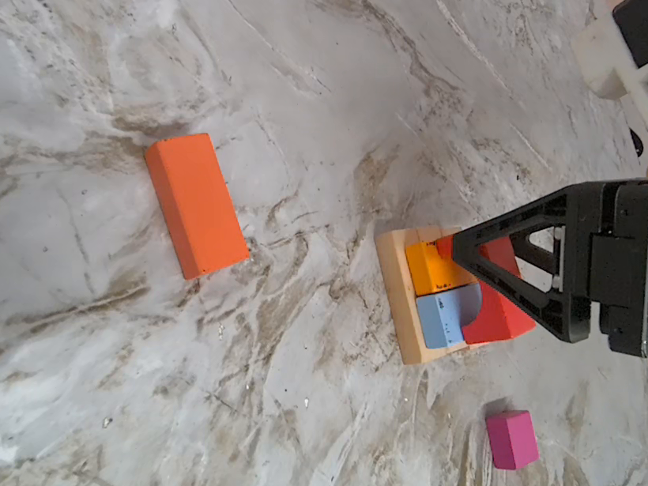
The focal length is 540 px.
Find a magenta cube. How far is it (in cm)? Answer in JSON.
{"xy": [513, 439], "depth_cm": 34.6}
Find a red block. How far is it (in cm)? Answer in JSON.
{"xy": [501, 313], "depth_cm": 30.1}
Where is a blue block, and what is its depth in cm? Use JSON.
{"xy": [439, 322], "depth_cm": 30.8}
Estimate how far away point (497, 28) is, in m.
0.51
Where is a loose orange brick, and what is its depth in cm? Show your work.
Pixel: (196, 205)
Opposite edges: (173, 137), (218, 269)
Size in pixels = √((218 − 173)² + (269 − 137)²) = 139 px
True size ≈ 6.0 cm
Distance = focal length × true size / size in pixels = 540 × 6.0 / 139 = 23.3 cm
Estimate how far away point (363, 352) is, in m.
0.31
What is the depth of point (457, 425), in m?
0.34
